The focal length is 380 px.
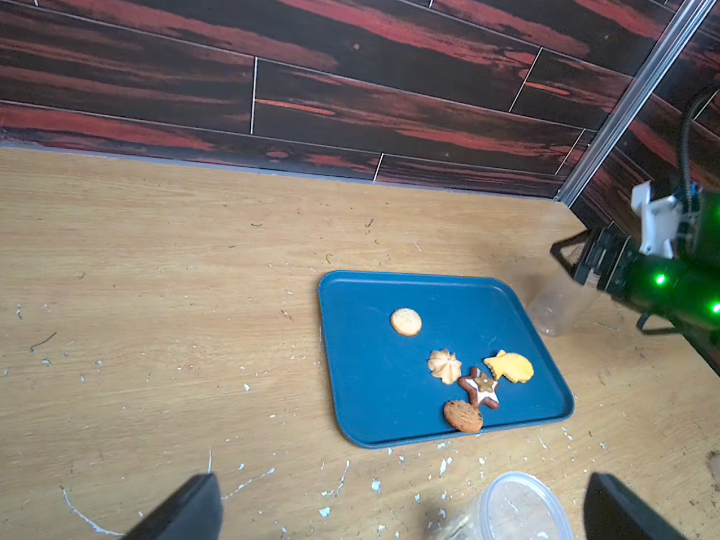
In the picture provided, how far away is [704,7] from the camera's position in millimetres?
628

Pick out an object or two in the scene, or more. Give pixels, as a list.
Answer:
- clear jar (559, 304)

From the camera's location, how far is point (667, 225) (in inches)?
15.04

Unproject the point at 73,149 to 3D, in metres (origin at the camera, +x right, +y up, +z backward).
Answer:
(-0.377, 0.150, -0.547)

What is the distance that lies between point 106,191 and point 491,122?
625 millimetres

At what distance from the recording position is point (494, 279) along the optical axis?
57.0 cm

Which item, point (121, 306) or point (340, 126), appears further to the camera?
point (340, 126)

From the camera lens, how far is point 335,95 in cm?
58.8

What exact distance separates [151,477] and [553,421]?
40.3 cm

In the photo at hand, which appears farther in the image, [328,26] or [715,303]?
[328,26]

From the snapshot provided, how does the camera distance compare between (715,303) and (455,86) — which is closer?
(715,303)

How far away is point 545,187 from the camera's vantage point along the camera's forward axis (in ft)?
2.90

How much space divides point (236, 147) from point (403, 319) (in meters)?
0.36

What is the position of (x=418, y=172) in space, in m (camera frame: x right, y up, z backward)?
(0.119, 0.177, -0.738)

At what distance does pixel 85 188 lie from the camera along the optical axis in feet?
1.65

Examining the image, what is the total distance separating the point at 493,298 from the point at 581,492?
0.26 meters

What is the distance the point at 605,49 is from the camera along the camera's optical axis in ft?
2.19

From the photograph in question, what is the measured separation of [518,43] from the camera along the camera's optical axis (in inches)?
24.11
